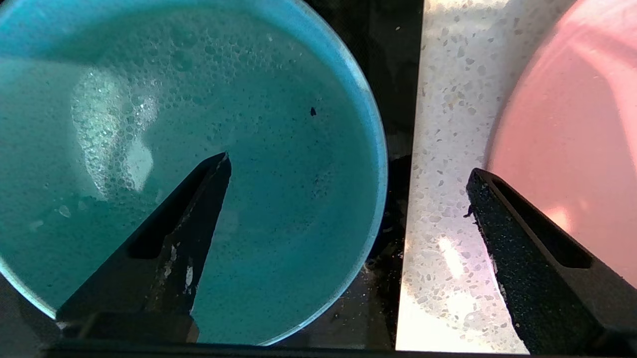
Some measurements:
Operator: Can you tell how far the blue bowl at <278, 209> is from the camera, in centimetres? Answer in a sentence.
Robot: The blue bowl at <278, 209> lies at roughly 14.6 centimetres from the camera.
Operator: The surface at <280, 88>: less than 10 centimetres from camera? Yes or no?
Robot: no
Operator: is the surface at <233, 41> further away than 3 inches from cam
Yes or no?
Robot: yes
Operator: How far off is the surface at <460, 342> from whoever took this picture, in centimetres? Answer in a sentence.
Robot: The range from the camera to the surface at <460, 342> is 16.2 centimetres.
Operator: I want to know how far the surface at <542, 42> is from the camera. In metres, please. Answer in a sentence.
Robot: The surface at <542, 42> appears at a camera distance of 0.138 metres.
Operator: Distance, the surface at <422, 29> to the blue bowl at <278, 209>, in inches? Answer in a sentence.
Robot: The direct distance between the surface at <422, 29> and the blue bowl at <278, 209> works out to 3.8 inches.
